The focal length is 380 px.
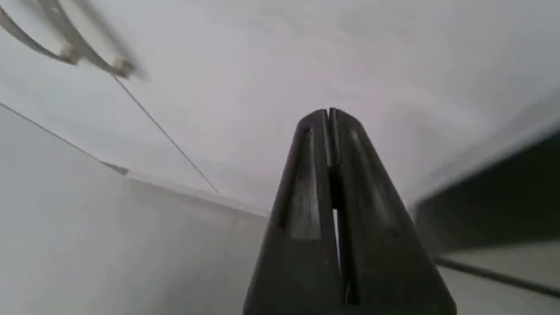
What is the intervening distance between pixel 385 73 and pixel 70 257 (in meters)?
1.026

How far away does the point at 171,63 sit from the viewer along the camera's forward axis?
29.5 centimetres

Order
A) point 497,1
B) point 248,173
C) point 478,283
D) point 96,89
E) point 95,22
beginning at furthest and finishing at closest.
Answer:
point 478,283 → point 248,173 → point 96,89 → point 95,22 → point 497,1

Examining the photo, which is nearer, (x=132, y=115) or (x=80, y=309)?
(x=132, y=115)

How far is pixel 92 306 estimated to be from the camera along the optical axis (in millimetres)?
985

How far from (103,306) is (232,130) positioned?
0.794m

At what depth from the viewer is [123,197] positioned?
1.032m

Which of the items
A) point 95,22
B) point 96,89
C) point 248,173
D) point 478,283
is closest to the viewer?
point 95,22

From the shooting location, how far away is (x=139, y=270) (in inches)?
39.24

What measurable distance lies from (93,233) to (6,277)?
229mm

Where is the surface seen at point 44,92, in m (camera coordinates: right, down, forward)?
(-0.282, -0.079, 0.473)

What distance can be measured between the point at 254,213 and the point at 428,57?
2.747 feet

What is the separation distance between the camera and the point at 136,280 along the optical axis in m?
0.993

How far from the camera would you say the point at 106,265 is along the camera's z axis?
1.002 meters

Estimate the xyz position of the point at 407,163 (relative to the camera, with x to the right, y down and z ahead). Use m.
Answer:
(0.127, 0.006, 0.374)

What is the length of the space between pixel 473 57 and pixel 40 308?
3.723 ft

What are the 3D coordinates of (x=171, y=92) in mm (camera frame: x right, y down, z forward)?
(-99, -60, 354)

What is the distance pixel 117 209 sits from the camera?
1027mm

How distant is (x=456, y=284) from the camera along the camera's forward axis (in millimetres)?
950

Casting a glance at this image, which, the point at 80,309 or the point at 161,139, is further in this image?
the point at 80,309

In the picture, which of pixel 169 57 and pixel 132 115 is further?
pixel 132 115

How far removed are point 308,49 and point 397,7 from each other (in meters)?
0.065

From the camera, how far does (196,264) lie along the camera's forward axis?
0.994 meters
